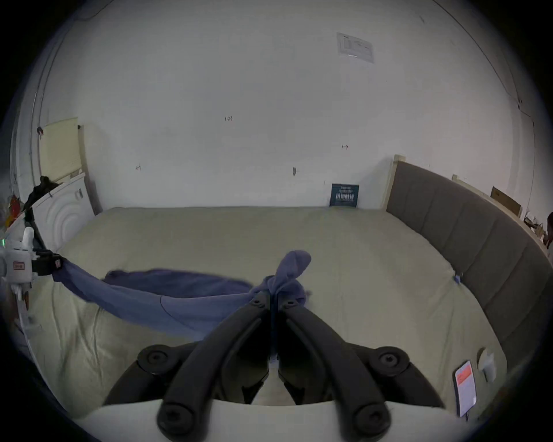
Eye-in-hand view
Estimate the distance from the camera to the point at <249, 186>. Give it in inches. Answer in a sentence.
The point at <249, 186> has a depth from the camera of 34.4 in.

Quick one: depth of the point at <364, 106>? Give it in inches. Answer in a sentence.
The camera sees the point at <364, 106> at a depth of 26.0 in.

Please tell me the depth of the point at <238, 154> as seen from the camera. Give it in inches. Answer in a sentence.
The z-distance from the camera to the point at <238, 154> is 31.0 in.

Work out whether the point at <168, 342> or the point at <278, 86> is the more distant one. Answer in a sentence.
For the point at <168, 342> versus the point at <278, 86>, the deeper object is the point at <278, 86>.

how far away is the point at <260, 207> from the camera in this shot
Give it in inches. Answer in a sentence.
The z-distance from the camera to the point at <260, 207> is 34.5 in.

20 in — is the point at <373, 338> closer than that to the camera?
Yep.

